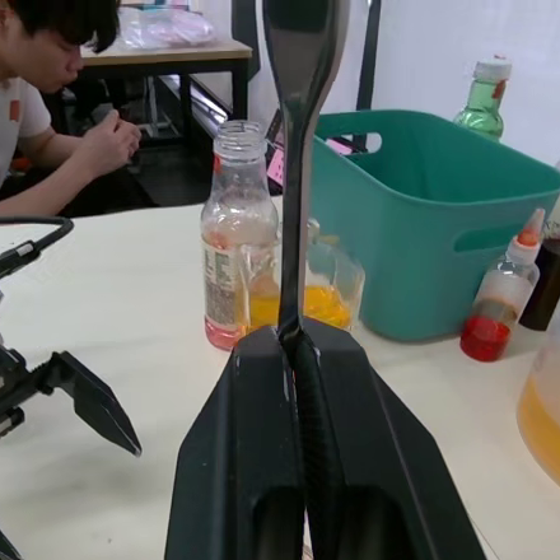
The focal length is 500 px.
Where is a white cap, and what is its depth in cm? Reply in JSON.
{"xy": [490, 70], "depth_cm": 60.3}
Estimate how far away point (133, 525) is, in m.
0.32
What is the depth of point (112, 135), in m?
0.98
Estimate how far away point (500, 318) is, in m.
0.45
